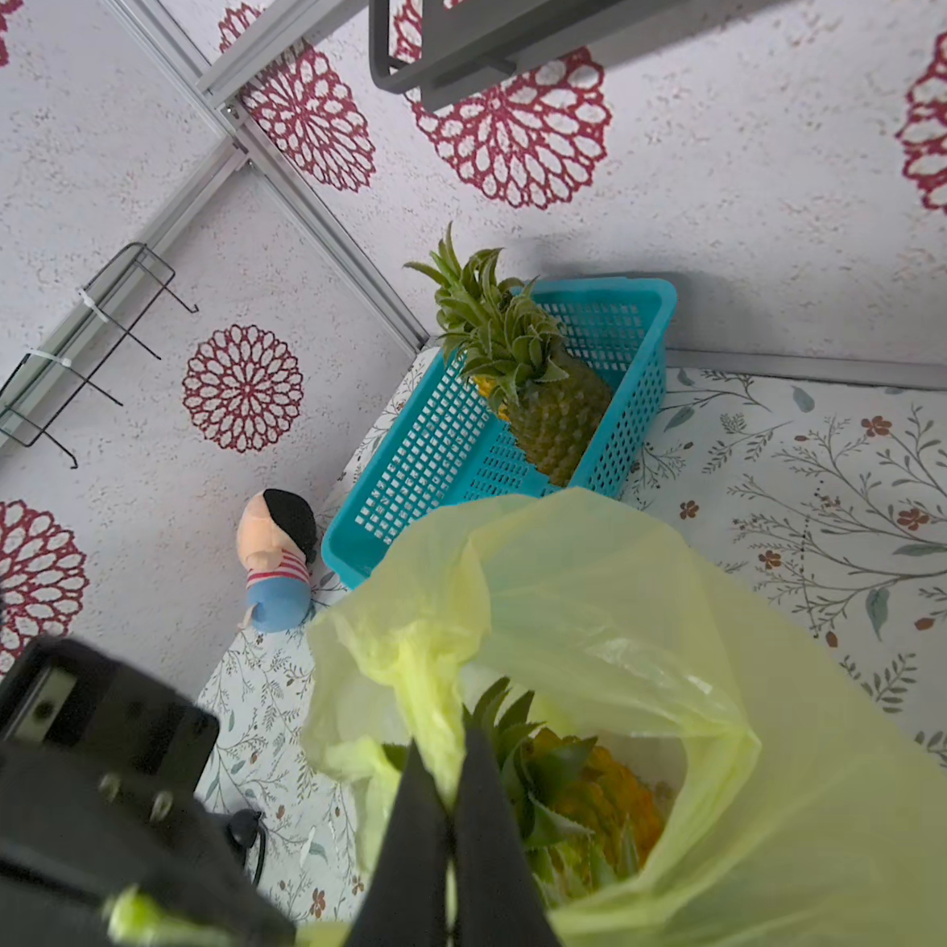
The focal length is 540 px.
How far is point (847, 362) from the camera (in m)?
0.46
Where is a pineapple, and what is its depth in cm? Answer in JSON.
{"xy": [540, 388], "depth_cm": 45.0}
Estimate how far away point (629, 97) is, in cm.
40.6
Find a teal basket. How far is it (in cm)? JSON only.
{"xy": [449, 458], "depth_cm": 64.1}
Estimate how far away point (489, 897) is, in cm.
6.1
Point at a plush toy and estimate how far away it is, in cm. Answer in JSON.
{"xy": [277, 529], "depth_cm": 68.3}
